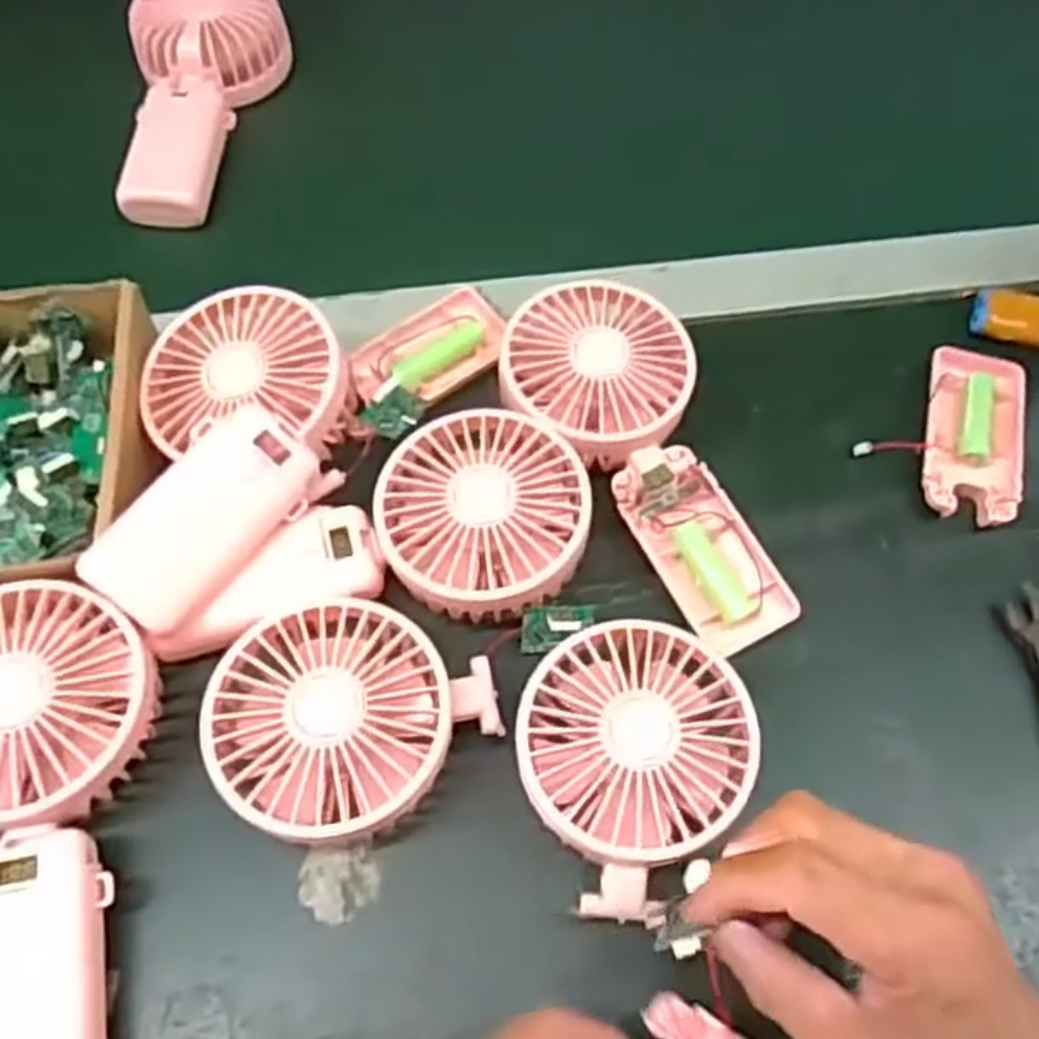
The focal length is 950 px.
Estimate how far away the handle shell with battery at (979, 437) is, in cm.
47.1
